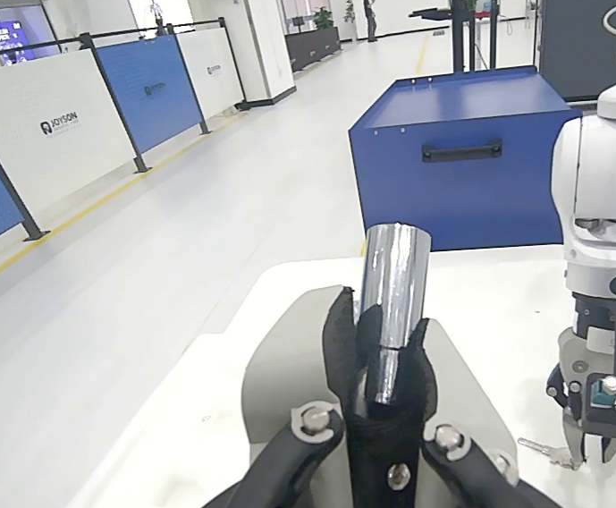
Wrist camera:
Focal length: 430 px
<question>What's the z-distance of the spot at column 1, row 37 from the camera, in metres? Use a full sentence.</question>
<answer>From the viewpoint of this photo, the spot at column 1, row 37 is 5.81m away.</answer>
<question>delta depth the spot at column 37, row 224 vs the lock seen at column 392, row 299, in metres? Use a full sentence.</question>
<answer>Along the viewing axis, the spot at column 37, row 224 lies beyond the lock seen at column 392, row 299 by 3.55m.</answer>
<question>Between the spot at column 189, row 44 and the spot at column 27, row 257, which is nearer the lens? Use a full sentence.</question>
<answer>Between the spot at column 189, row 44 and the spot at column 27, row 257, the nearer to the camera turns out to be the spot at column 27, row 257.</answer>
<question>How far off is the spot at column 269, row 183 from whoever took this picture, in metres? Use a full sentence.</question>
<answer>From where the picture was taken, the spot at column 269, row 183 is about 3.57m away.</answer>
